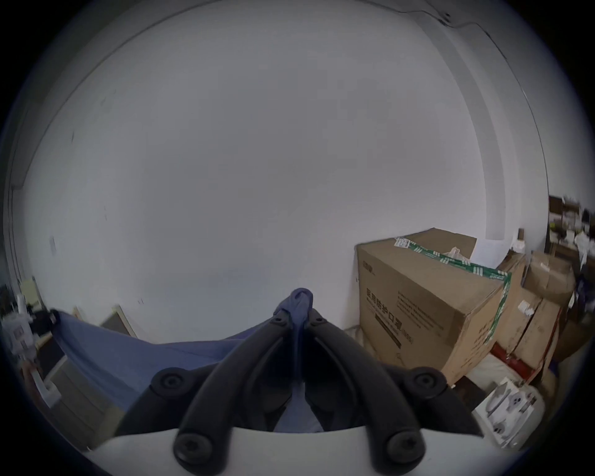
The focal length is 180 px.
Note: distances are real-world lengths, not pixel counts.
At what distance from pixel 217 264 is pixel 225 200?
0.942 feet

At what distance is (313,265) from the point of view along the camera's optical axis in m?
0.803

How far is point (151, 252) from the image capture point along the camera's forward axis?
683 mm

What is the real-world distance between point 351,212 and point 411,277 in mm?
417

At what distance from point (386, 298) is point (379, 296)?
0.176ft

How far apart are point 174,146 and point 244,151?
345mm

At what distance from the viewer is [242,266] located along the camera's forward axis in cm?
76.1

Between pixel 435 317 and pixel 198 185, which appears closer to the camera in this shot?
pixel 435 317

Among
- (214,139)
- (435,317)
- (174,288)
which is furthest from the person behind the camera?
(174,288)

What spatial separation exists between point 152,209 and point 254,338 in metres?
0.900

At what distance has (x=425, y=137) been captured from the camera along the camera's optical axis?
0.718 m

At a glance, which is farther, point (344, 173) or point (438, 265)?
point (344, 173)

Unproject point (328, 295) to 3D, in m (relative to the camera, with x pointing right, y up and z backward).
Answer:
(0.155, -0.290, -0.849)

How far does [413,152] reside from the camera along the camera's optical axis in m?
0.735

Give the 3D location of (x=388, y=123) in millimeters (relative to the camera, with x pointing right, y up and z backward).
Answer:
(457, 580, -688)

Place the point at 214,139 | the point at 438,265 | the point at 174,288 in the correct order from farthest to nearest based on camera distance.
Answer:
the point at 174,288 > the point at 214,139 > the point at 438,265

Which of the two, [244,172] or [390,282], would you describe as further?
[244,172]

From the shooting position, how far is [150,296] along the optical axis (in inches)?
28.53

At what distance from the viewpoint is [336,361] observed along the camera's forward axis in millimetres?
60

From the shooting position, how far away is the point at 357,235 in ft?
2.628

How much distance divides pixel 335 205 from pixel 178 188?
0.709 metres

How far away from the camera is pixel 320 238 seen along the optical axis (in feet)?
2.561

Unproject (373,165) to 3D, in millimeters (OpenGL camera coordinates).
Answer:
(357, 344, -733)
